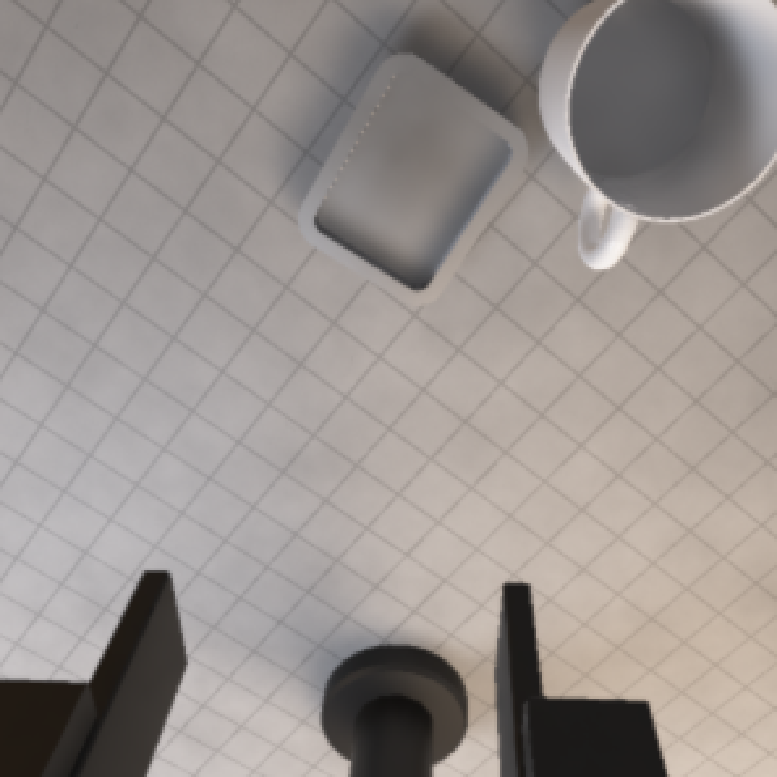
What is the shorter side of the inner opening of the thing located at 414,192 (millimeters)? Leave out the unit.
59
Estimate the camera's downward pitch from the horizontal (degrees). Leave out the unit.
67
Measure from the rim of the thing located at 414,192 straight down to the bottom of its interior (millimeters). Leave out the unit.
11
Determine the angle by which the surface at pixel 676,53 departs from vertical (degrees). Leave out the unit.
90
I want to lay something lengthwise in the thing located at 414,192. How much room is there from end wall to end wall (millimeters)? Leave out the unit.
77
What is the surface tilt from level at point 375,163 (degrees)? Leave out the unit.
0
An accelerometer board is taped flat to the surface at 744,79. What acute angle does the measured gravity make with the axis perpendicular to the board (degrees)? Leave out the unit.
89
